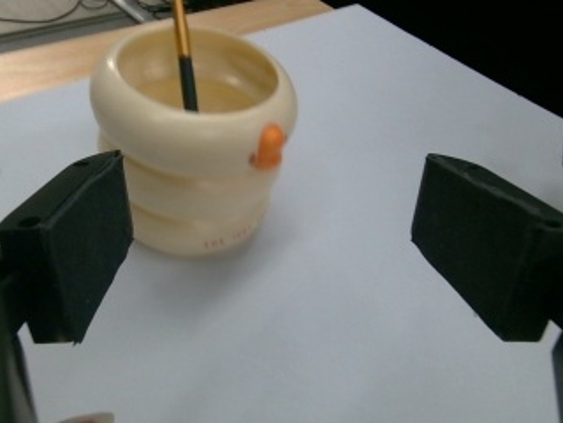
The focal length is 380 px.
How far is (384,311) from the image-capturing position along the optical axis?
0.778ft

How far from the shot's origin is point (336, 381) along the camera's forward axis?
20.2cm

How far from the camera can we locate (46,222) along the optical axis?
0.213 ft

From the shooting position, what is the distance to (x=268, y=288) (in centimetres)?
22.7

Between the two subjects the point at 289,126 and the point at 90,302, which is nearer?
the point at 90,302

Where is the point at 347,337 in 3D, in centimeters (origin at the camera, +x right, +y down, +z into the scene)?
(3.7, 7.1, 22.0)

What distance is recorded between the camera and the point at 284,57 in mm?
411

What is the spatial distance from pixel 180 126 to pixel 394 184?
21.2cm

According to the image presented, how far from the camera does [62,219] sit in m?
0.069

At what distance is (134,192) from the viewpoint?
185 mm

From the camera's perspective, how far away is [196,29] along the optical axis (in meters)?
0.206

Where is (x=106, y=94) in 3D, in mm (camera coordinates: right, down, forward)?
(-76, -51, 159)

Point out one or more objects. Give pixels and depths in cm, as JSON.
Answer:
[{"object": "small orange knob", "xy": [270, 147], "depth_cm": 17.0}]

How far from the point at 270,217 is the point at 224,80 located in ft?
0.307

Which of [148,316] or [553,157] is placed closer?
[148,316]

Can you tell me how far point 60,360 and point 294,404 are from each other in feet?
0.378

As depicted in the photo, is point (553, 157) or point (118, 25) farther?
point (118, 25)

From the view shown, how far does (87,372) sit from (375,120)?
0.315 metres
